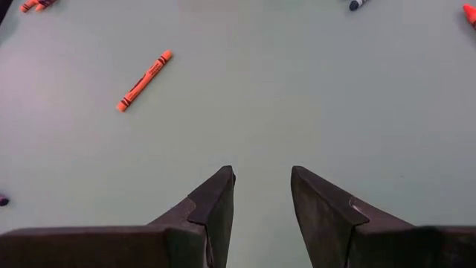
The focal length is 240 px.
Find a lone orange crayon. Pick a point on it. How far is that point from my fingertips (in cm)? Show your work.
Where the fingertips would meet: pixel (262, 178), depth ≈ 11.0 cm
Lone orange crayon: pixel (145, 80), depth ≈ 26.3 cm
Ahead = object depth − fingertip depth = 26.3 − 11.0 = 15.3 cm
Right of the fingertips ≈ -11.4 cm
Down from the fingertips ≈ -8.1 cm
Straight-line distance = √(ahead² + right² + down²) = √(15.3² + (-11.4)² + (-8.1)²) = 20.7 cm
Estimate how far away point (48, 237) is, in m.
0.035
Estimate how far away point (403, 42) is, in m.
0.208
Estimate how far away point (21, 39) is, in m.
0.382
